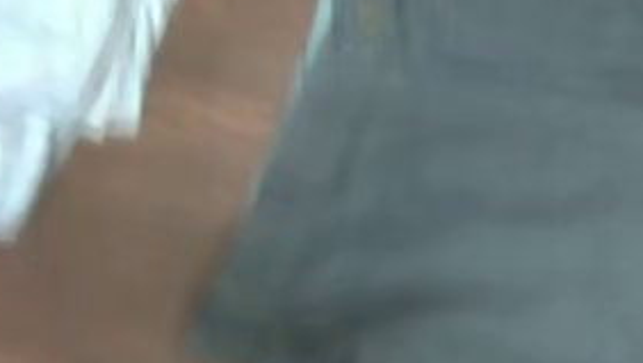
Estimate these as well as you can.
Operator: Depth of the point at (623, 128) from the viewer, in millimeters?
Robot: 436 millimeters
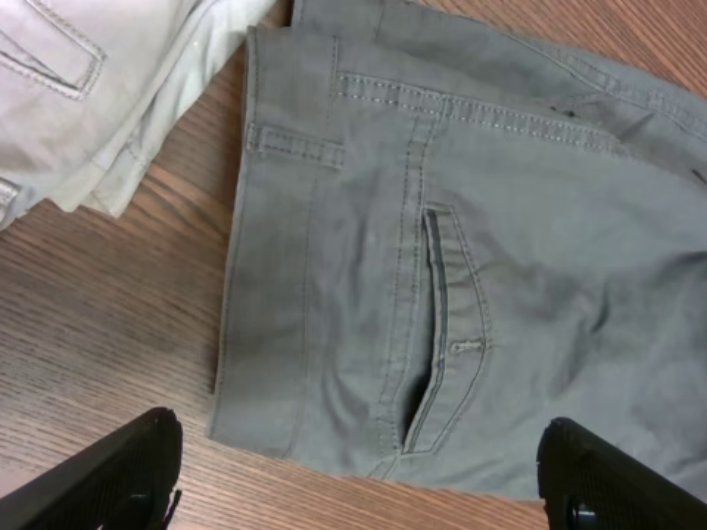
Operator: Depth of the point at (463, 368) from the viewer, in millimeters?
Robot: 260 millimeters
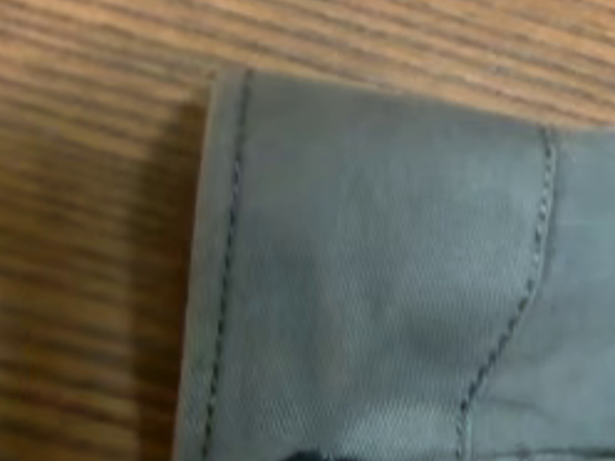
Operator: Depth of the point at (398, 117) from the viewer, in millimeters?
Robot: 115 millimeters
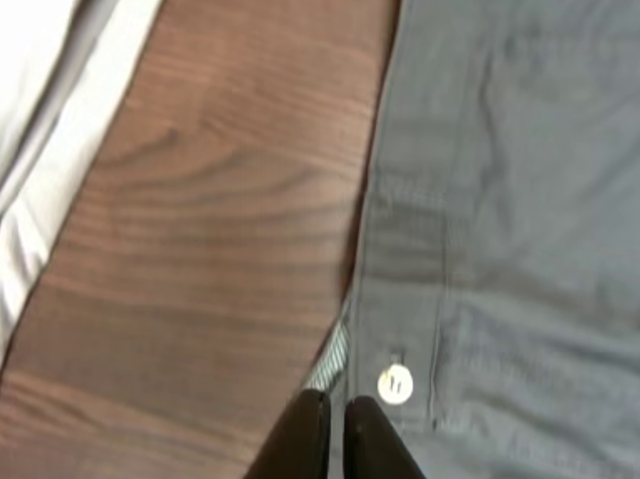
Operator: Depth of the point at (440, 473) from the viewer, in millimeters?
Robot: 248 millimeters
